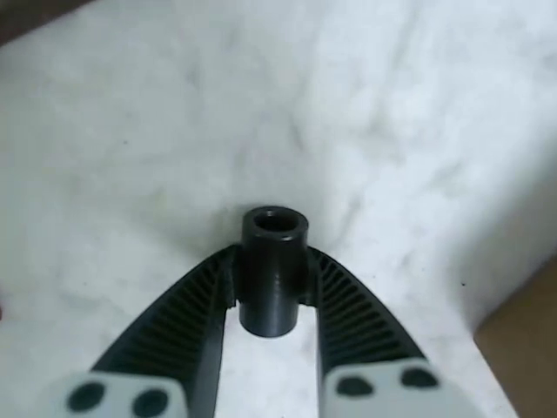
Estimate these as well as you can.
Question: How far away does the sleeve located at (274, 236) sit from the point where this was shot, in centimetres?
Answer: Around 11.8 cm.

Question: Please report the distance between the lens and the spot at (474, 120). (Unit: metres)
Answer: About 0.125 m from the camera.

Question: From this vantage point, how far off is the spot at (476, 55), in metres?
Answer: I'd say 0.117 m.

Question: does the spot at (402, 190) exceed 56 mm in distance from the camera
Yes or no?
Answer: Yes.

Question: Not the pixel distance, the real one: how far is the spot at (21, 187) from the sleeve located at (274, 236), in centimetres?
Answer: I get 8.7 cm.

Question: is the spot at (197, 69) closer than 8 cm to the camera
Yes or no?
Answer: No.

